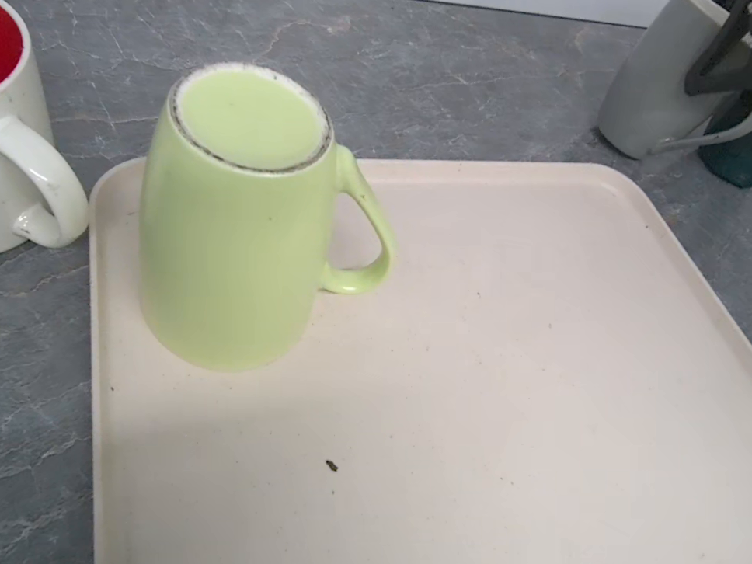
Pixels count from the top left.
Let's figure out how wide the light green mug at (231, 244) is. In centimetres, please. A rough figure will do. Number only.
10
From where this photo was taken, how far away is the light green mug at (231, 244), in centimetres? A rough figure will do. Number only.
19
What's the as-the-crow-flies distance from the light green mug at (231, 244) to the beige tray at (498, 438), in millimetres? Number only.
162
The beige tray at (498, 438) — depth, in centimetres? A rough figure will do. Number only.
26
